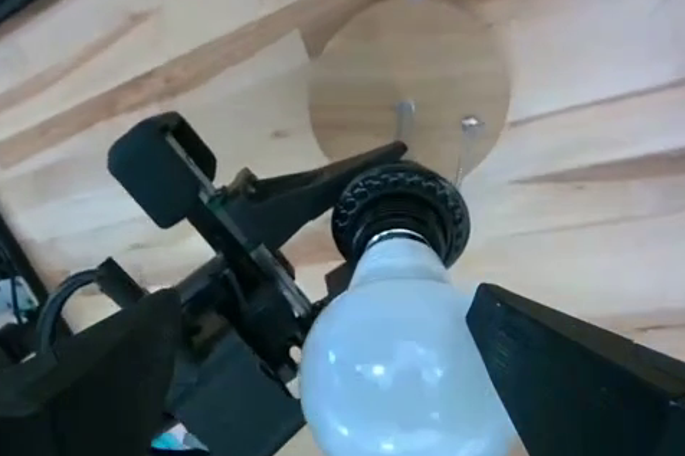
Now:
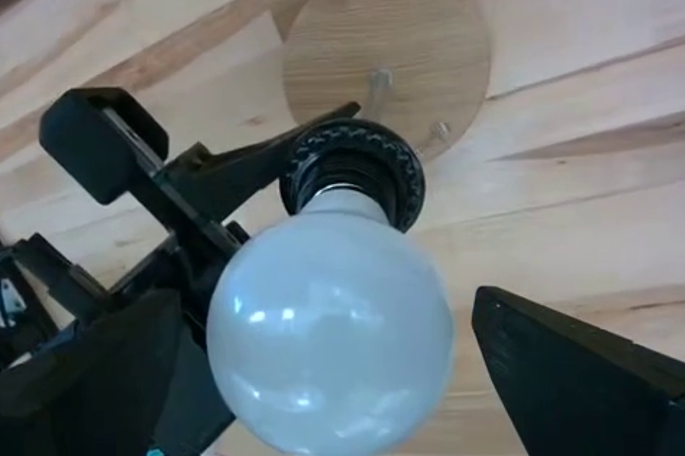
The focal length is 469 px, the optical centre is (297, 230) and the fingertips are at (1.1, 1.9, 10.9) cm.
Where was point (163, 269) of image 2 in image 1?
[219, 294]
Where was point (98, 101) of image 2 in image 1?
[165, 129]
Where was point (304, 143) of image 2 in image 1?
[361, 184]
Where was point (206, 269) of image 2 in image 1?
[255, 293]
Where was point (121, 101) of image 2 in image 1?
[179, 127]
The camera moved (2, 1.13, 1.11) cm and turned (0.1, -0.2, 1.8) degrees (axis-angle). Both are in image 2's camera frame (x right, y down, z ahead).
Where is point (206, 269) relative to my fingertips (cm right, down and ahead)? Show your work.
Same point in image 1: (255, 293)
Lens distortion: small
Without the rotation = (255, 293) rotated by (-0.1, 0.2, -1.8) degrees = (259, 295)
Parallax in x = 259 - 206 = 53 px
Pixels from centre = 259 - 297 = -38 px
Depth = (focal length * move right - pixels from centre * move ahead) / parallax = (469 * 2 - (-38) * 1.11) / 53 = (938 - (-42.18)) / 53 = 980.18 / 53 = 18.5 cm
Right of the camera = (x - centre x) * depth / focal length = (206 - 297) * 18.5 / 469 = -3.6 cm
Down from the camera = (y - centre y) * depth / focal length = (269 - 230) * 18.5 / 469 = 1.5 cm
From the fingertips = (right, down, depth) - fingertips = (-3.6, 1.5, 18.5) - (1.1, 1.9, 10.9) = (-4.7, -0.4, 7.6) cm
Between the fingers? no
